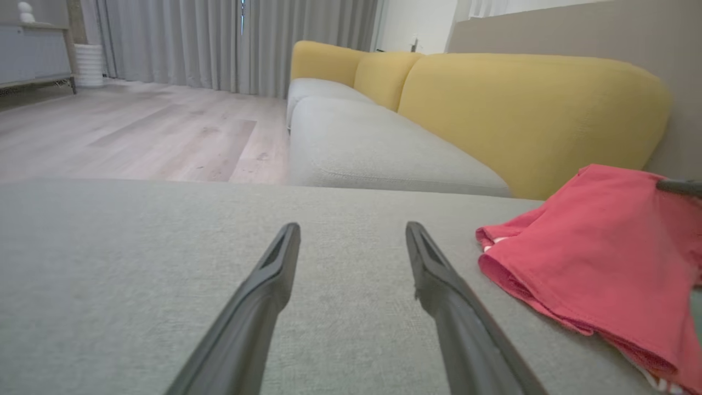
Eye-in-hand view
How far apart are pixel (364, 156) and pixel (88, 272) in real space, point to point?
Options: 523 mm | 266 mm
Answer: 523 mm
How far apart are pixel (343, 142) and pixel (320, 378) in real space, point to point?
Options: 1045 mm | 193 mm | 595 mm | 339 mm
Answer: 595 mm
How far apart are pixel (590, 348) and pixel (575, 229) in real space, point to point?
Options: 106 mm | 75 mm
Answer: 106 mm
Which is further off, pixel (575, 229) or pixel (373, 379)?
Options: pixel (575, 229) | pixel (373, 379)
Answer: pixel (575, 229)
